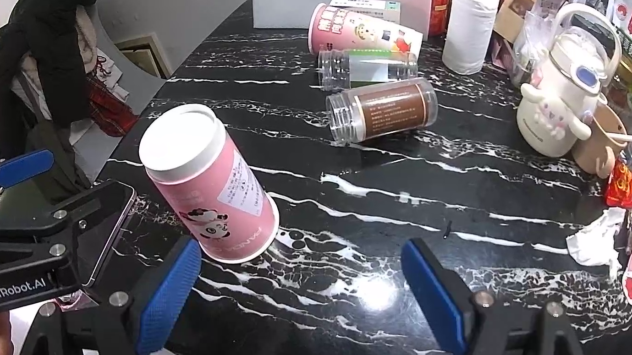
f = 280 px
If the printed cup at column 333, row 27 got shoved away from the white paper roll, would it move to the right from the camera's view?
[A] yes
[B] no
[B]

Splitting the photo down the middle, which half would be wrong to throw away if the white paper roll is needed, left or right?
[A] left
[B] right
[B]

